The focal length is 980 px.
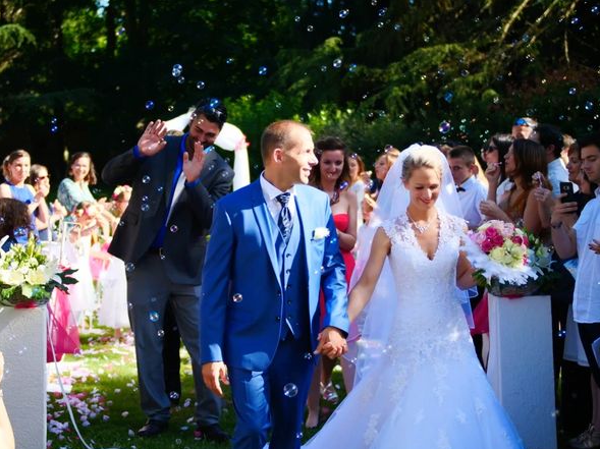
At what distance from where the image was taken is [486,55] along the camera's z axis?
1813 cm

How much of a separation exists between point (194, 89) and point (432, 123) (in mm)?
12433

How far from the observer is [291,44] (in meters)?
26.0

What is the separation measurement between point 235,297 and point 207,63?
25.5m

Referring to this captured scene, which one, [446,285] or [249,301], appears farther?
[446,285]

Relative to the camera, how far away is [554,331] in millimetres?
7096

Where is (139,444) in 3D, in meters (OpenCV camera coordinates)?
(-1.09, 1.48, 6.63)

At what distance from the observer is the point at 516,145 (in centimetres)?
722

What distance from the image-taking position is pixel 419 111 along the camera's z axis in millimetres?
19480

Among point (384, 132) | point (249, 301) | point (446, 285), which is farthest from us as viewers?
point (384, 132)

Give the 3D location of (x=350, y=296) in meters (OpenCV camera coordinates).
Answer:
(0.28, 0.39, 5.33)

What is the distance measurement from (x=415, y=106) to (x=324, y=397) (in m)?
12.3

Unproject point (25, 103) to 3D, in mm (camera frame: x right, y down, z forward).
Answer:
(-7791, -3447, 27926)

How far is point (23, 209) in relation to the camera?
7782mm

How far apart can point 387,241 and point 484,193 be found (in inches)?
117

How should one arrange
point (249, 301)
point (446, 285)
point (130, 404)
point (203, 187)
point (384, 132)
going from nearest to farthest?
1. point (249, 301)
2. point (446, 285)
3. point (203, 187)
4. point (130, 404)
5. point (384, 132)

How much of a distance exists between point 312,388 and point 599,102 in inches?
310

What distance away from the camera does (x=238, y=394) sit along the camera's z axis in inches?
184

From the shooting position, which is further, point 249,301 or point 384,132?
point 384,132

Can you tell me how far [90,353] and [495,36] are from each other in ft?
35.4

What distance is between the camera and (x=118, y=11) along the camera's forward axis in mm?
31343

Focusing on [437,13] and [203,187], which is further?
[437,13]

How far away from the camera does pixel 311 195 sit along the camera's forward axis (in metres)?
4.94
